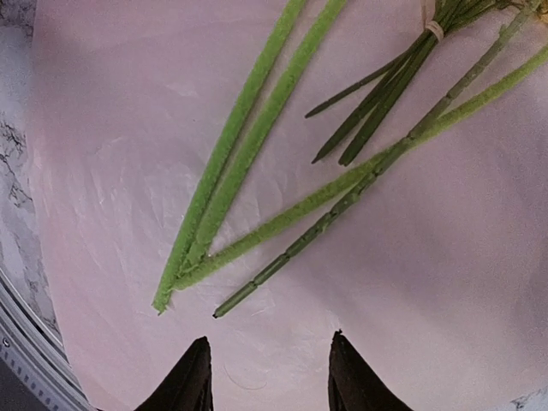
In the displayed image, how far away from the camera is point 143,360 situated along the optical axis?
16.6 cm

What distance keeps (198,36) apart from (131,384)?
0.753ft

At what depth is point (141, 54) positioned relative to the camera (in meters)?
0.137

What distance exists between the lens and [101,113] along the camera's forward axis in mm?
144

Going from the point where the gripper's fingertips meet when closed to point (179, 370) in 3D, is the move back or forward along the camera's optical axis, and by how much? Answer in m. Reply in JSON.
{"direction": "back", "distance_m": 0.022}

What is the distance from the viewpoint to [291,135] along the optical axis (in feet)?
0.444

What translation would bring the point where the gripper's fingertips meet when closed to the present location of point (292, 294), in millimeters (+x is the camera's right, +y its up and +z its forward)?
(12, 5, 54)

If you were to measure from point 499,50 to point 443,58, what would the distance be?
1.68 inches

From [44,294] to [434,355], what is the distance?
271mm

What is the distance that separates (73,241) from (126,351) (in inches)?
3.19

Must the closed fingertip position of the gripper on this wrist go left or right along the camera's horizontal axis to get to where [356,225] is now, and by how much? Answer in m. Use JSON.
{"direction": "right", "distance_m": 0.042}

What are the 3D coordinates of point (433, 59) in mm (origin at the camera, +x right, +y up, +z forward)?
(85, 73, 122)

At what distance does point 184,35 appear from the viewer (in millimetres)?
133

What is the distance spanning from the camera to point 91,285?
0.530ft

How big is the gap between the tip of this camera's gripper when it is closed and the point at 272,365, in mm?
75

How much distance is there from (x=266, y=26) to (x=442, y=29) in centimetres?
9.3

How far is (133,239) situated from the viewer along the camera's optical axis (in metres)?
0.153

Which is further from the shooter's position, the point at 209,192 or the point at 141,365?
the point at 141,365

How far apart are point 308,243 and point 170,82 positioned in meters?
0.107

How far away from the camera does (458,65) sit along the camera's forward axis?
4.74 inches

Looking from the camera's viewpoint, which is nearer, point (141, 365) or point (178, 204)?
point (178, 204)

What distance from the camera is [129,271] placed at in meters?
0.156

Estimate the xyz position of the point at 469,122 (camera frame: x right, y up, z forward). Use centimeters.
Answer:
(10.5, 4.2, 12.5)

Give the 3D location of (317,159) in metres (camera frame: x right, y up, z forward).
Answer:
(0.023, 0.020, 0.136)

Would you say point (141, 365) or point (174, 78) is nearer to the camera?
point (174, 78)
